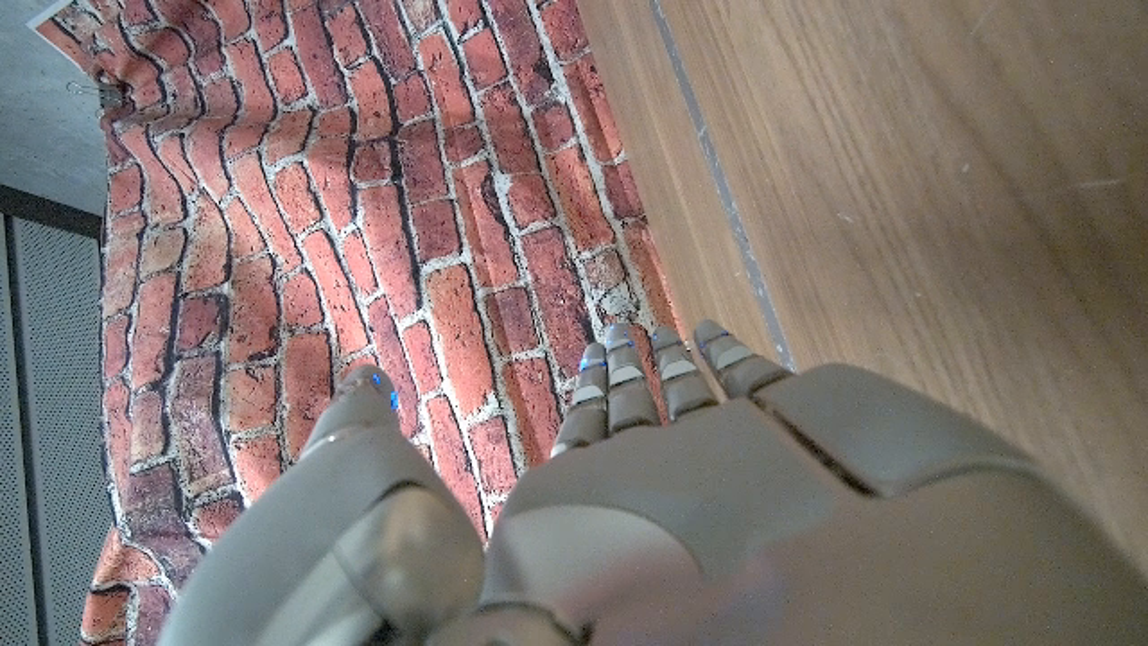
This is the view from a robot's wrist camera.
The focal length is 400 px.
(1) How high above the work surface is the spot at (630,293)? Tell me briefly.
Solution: It's 0.053 m up.
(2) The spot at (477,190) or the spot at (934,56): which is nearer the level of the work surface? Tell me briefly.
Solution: It's the spot at (934,56).
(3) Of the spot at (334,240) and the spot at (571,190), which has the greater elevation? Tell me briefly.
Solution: The spot at (334,240) is higher.
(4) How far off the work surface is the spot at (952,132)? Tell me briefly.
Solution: It's 0.000 m up.
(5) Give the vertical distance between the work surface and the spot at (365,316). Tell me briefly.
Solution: Its height is 0.425 m.
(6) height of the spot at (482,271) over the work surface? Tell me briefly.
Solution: It's 0.233 m up.
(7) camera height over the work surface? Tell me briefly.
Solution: It's 0.117 m up.
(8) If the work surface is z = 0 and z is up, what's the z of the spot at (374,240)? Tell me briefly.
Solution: It's 0.365 m up.
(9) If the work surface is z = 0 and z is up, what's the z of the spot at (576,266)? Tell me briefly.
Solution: It's 0.111 m up.
